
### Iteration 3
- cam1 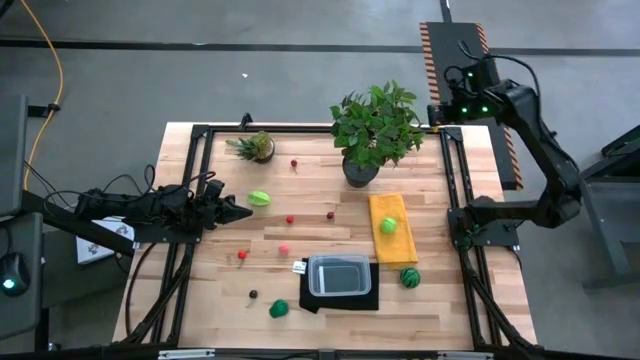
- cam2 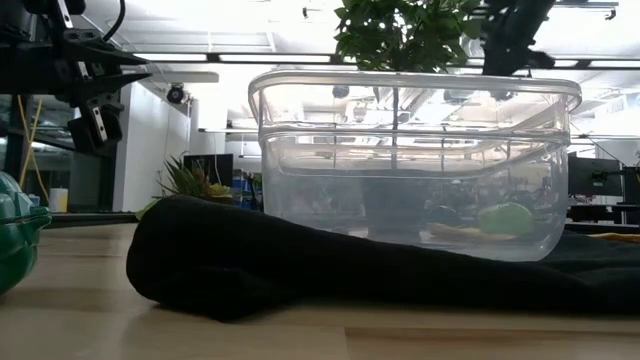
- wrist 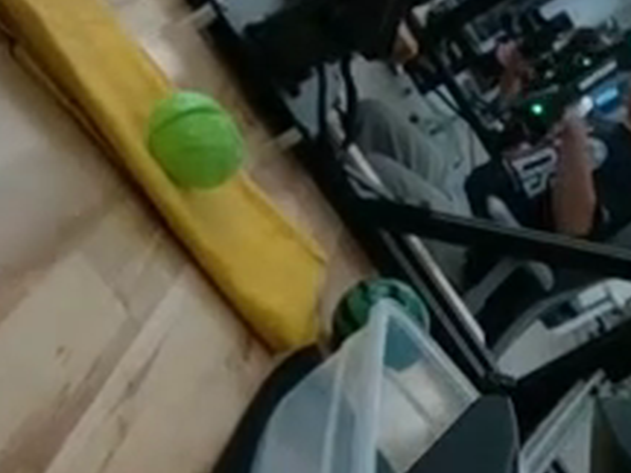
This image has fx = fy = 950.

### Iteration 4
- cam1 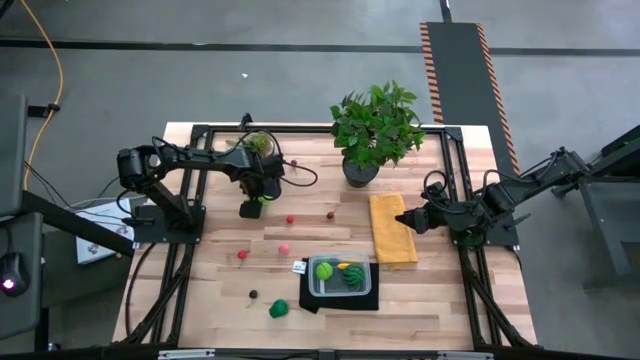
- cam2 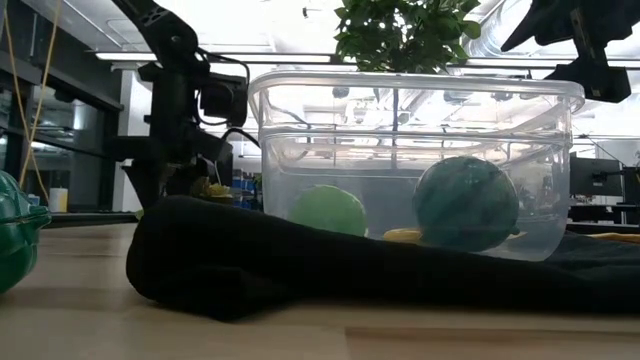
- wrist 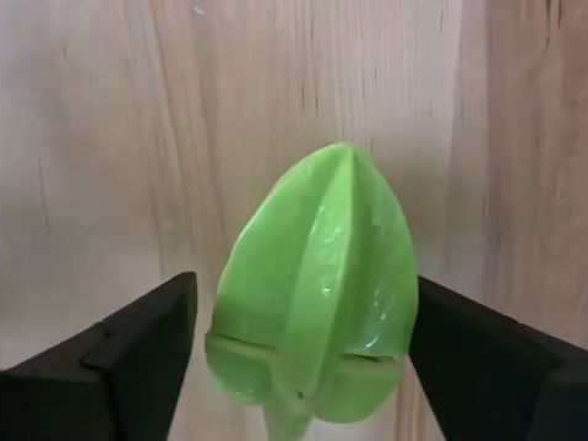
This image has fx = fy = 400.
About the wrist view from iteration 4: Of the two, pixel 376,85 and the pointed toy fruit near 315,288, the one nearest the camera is the pointed toy fruit near 315,288.
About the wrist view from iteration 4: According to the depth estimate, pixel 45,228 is 117 millimeters from the camera.
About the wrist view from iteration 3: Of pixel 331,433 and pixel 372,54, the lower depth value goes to pixel 331,433.
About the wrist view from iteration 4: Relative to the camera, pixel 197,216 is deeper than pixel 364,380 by 23 millimeters.
